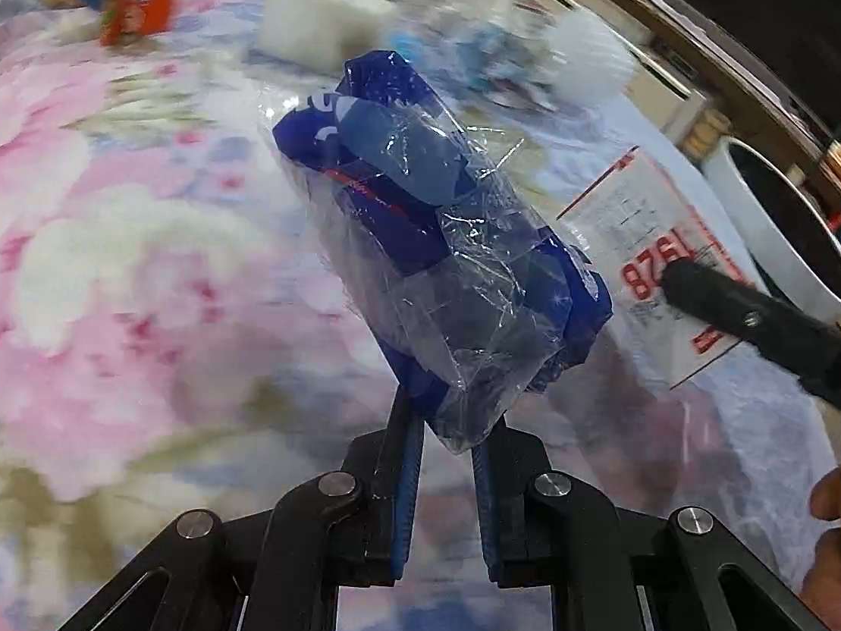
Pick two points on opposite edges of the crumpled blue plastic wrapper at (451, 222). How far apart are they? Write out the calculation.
True size ≈ 4.6 cm
Endpoints: (352, 302), (507, 178)
Apparent size = √((507 - 352)² + (302 - 178)²) = 198 px
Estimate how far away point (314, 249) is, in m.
0.176
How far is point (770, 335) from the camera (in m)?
0.109
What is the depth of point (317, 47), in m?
0.235
